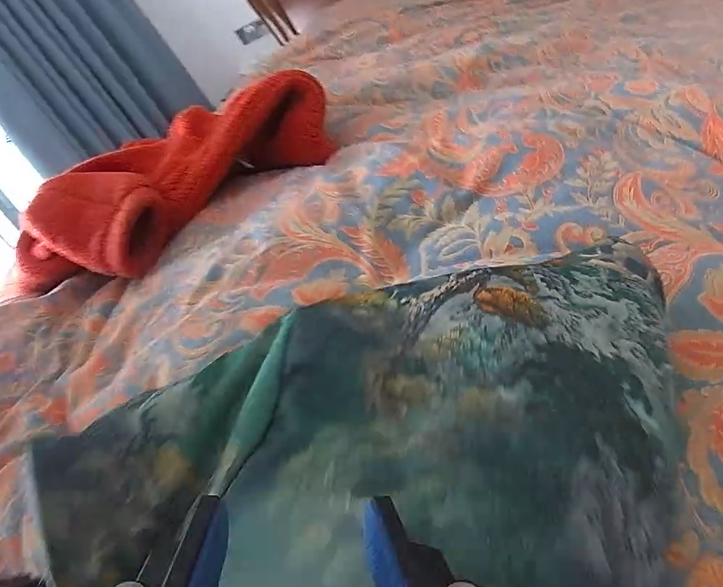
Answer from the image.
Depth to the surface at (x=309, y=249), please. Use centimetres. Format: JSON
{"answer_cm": 39.8}
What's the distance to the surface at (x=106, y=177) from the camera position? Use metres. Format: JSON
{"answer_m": 0.601}
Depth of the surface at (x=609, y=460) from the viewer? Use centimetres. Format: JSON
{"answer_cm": 14.0}
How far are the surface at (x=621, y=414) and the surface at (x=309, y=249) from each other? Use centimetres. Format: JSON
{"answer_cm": 29.8}
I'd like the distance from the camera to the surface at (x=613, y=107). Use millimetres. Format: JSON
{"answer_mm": 401}
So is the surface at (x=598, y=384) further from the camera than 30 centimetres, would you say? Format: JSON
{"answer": false}
